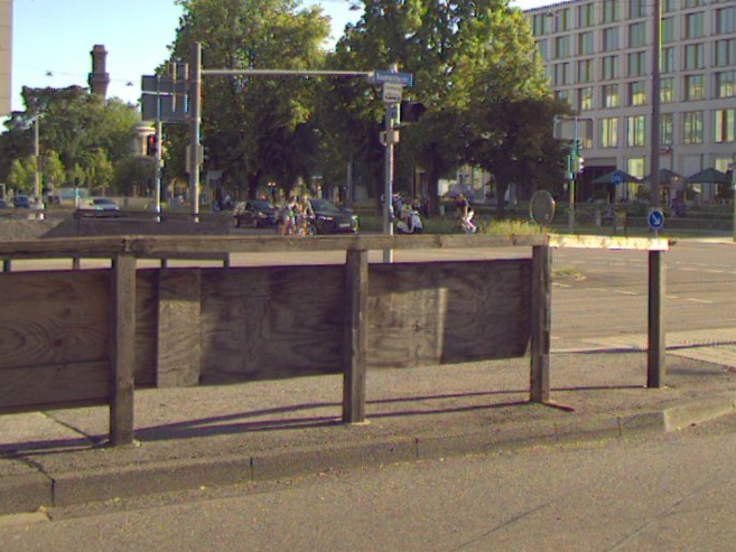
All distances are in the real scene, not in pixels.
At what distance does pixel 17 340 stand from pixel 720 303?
1111cm

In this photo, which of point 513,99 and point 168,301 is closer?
point 168,301

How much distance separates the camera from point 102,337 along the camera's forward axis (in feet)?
19.0

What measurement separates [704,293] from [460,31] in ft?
159

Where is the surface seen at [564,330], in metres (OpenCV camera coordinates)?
(1.99, 0.53, 11.37)

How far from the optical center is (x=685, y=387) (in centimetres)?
785

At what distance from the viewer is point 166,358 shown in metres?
6.00

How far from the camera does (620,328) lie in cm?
1167

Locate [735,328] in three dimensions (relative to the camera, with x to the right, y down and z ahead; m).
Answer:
(3.76, 0.51, 11.44)

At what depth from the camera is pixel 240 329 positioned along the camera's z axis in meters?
6.22

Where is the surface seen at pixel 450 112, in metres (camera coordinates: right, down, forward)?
(4.62, -8.83, 61.22)

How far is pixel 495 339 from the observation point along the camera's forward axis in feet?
23.6

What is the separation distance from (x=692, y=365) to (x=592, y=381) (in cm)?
157

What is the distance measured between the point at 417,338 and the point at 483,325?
19.1 inches

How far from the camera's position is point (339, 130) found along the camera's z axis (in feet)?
237

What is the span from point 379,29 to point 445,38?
4657 mm

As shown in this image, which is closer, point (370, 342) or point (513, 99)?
point (370, 342)

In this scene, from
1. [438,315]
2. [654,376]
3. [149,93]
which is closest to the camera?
[438,315]

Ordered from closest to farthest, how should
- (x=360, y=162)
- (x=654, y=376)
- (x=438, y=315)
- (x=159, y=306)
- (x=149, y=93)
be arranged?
(x=159, y=306)
(x=438, y=315)
(x=654, y=376)
(x=149, y=93)
(x=360, y=162)

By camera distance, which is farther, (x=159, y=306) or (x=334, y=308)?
(x=334, y=308)

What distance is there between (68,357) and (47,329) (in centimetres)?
18

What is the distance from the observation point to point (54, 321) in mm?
5638

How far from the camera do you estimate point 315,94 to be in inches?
2773
